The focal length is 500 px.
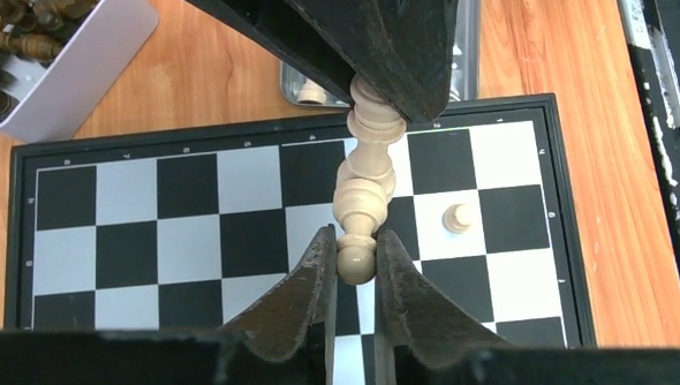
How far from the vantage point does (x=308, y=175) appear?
28.0 centimetres

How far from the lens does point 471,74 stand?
0.983ft

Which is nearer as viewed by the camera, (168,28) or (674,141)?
(674,141)

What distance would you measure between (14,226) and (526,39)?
12.69 inches

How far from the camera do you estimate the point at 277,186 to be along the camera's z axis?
281 millimetres

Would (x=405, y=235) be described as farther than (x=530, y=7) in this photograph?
No

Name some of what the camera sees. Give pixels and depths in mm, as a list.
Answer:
- cream chessman (368,171): 140 mm
- chessboard (130,259): 281 mm
- wooden table (545,27): 306 mm

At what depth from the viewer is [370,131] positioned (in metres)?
0.129

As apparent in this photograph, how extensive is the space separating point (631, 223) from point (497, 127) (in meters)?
0.098

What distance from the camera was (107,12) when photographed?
0.282 metres

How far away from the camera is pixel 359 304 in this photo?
0.267m

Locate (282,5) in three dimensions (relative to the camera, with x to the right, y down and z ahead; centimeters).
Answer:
(-1.1, -3.7, 9.7)

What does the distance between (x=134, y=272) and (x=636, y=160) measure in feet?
0.974

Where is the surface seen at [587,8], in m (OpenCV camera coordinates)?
(0.157, -0.117, 0.305)

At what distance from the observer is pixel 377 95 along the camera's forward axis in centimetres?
12.0

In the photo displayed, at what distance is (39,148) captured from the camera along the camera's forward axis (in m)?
0.295

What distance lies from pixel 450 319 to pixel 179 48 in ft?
0.956

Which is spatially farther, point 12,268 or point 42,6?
point 42,6
